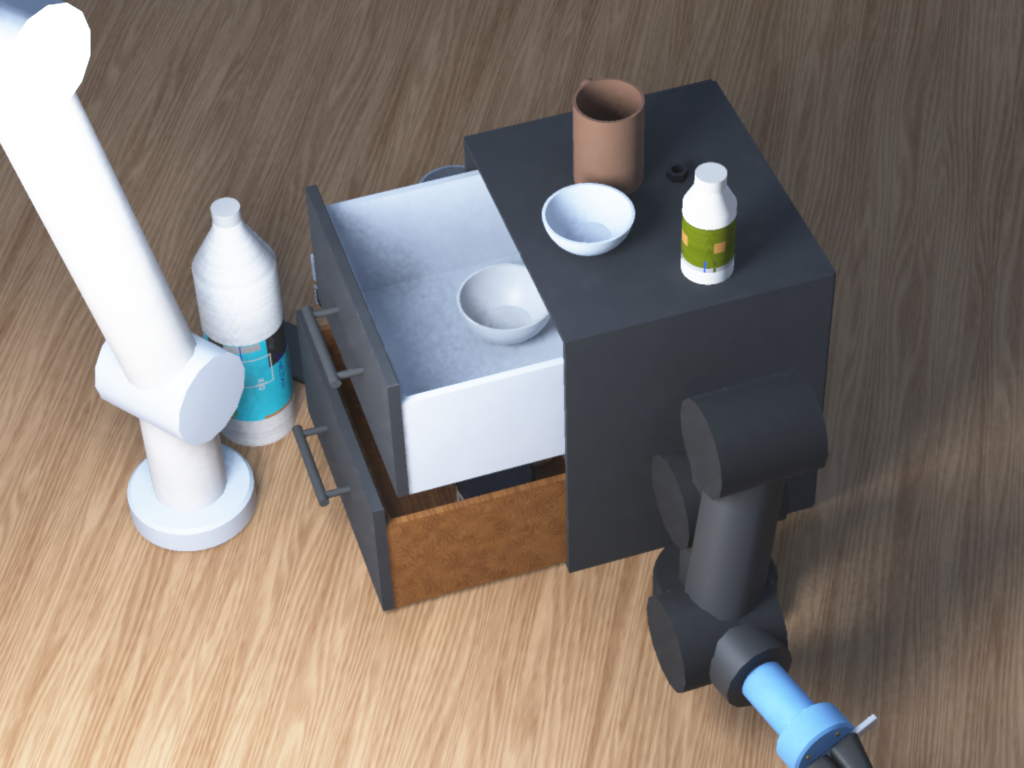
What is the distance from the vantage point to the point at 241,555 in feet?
8.240

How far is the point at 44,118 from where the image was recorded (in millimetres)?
2030

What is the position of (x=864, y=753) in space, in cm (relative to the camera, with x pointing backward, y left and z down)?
(-214.3, -31.7, 33.2)

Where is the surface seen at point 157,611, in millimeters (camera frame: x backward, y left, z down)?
(-2462, 366, 235)

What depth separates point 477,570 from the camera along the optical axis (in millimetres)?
2449

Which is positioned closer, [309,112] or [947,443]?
[947,443]

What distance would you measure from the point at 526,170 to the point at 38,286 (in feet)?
2.309

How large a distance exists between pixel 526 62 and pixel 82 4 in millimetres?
613

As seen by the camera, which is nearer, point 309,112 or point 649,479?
point 649,479

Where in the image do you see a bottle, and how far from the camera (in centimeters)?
(246, 323), 248.8 centimeters

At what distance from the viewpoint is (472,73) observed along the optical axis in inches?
120.83

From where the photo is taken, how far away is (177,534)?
8.182 feet

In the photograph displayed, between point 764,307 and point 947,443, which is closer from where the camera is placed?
point 764,307

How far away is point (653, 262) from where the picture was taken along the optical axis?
2.315 meters

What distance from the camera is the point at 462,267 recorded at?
8.384 ft

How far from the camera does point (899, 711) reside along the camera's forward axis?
234.6 cm

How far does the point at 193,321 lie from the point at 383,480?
1.147 feet

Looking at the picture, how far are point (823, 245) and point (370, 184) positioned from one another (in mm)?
557
